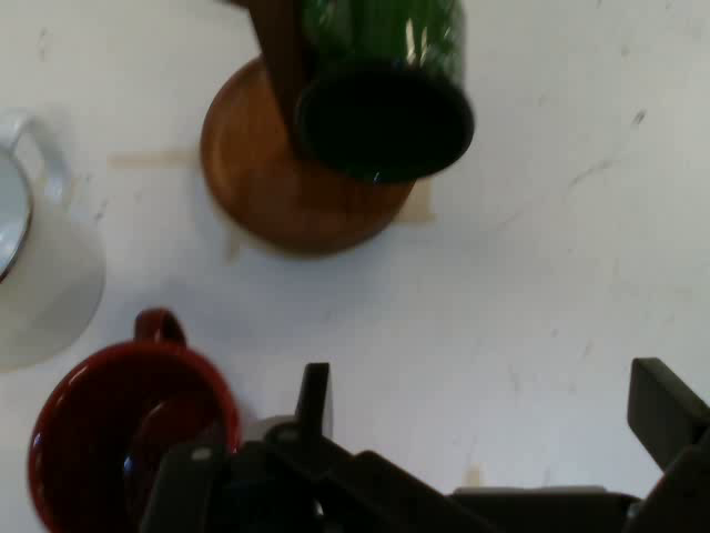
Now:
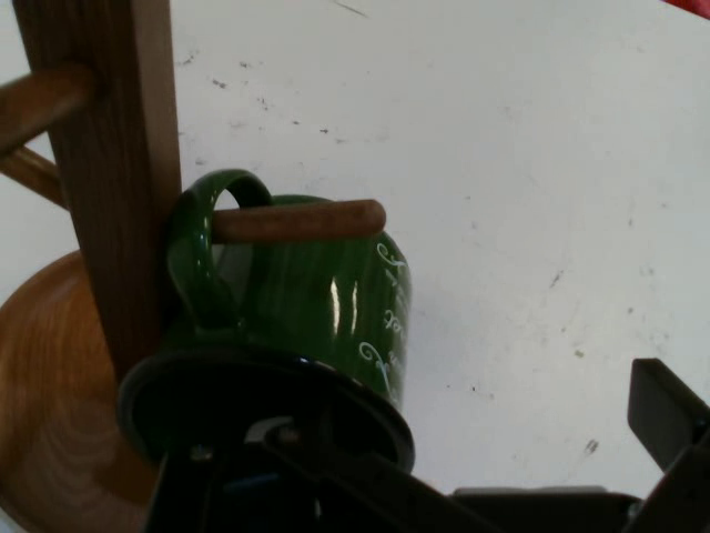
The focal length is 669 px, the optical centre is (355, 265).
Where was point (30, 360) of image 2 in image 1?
[233, 147]
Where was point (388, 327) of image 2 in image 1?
[447, 34]
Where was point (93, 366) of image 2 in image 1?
[272, 143]
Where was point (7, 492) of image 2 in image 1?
[244, 223]
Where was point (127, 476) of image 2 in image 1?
[311, 201]
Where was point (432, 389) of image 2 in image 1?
[507, 110]
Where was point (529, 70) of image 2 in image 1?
out of view
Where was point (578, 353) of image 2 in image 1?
[623, 57]
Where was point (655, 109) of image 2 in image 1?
out of view
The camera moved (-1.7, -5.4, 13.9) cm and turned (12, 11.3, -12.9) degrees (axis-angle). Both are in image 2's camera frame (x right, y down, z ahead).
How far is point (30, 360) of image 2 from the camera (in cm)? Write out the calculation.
In image 1: (233, 147)
Lens distortion: small
Without the rotation = (233, 147) rotated by (-12, -11.3, 12.9) degrees = (110, 245)
Parallax in y = 245 − 360 = -115 px
Pixels from centre = 245 − 265 = -20 px
Depth = (focal length × move down − pixels from centre × move ahead) / parallax = (669 × (-5.4) − (-20) × 13.9) / (-115) = (-3612.6 − (-278)) / (-115) = -3334.6 / (-115) = 29.0 cm
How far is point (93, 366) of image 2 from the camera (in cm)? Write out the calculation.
In image 1: (272, 143)
Lens distortion: small
Without the rotation = (272, 143) rotated by (-12, -11.3, 12.9) degrees = (151, 251)
Parallax in y = 251 − 366 = -115 px
Pixels from centre = 251 − 265 = -14 px
Depth = (focal length × move down − pixels from centre × move ahead) / parallax = (669 × (-5.4) − (-14) × 13.9) / (-115) = (-3612.6 − (-194.6)) / (-115) = -3418 / (-115) = 29.7 cm
